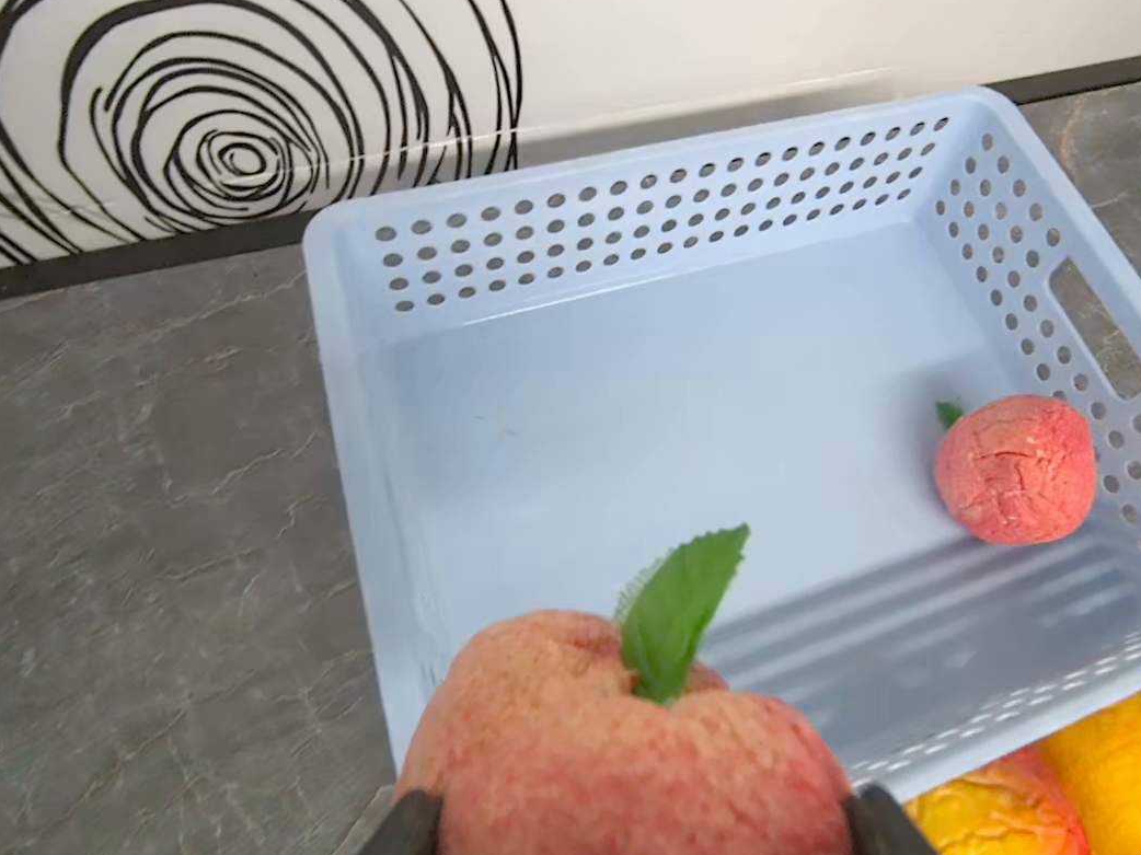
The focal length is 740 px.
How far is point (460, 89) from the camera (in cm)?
40.0
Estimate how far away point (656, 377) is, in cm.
36.8
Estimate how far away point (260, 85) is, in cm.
35.9
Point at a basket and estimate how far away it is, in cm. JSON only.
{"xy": [657, 345], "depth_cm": 37.6}
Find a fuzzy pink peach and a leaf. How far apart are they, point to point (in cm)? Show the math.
Fuzzy pink peach: pixel (1014, 454), depth ≈ 31.4 cm
Leaf: pixel (671, 600), depth ≈ 11.4 cm
Difference in the image plane ≈ 15.5 cm
Depth difference = 31.4 - 11.4 = 20.0 cm
Total distance = sqrt(difference in the image plane^2 + depth difference^2) = sqrt(15.5^2 + 20.0^2) = 25.3 cm
